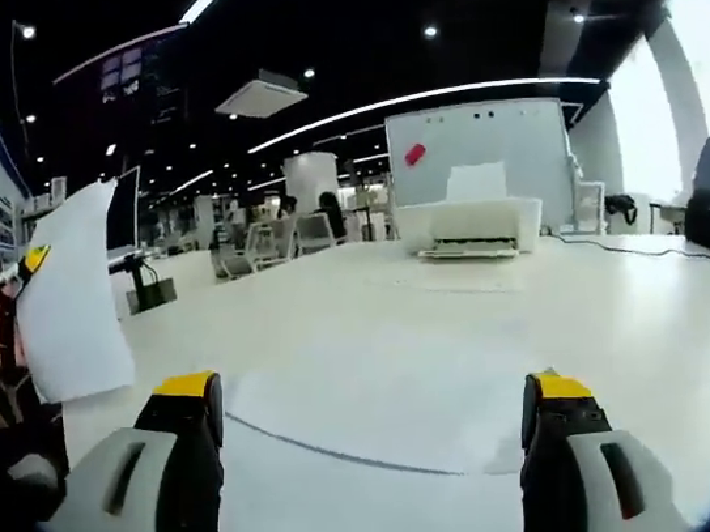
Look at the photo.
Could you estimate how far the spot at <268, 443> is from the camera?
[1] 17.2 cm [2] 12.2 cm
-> 1
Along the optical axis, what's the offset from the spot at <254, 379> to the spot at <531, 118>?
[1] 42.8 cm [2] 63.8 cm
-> 2
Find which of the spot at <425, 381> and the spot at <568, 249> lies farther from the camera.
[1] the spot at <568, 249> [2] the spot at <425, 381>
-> 1
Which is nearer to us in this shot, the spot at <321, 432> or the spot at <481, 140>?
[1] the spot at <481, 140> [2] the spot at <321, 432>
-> 2
